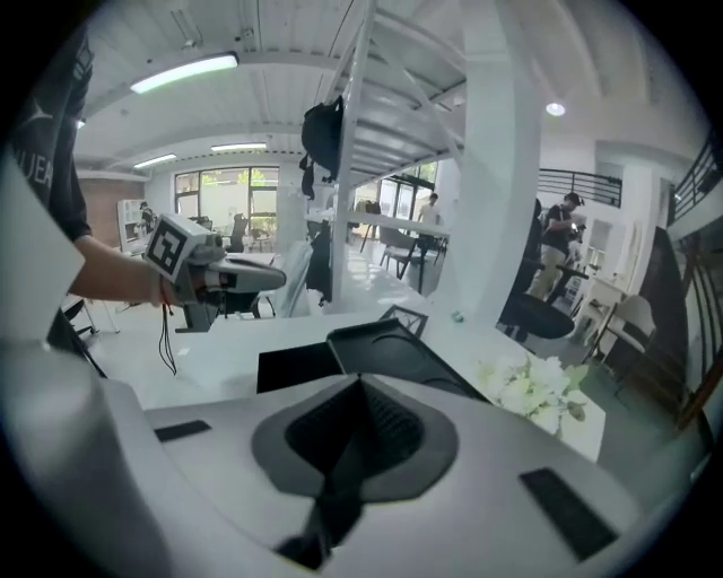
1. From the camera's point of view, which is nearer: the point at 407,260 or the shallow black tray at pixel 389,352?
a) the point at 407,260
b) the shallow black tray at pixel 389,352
b
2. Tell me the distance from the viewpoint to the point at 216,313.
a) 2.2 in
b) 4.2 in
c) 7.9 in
c
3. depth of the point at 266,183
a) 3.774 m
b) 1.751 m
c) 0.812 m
a
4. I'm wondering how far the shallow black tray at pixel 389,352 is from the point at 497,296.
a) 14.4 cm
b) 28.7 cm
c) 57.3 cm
c
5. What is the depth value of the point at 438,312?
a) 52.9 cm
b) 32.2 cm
a
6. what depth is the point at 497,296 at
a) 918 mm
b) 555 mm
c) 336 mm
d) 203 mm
b
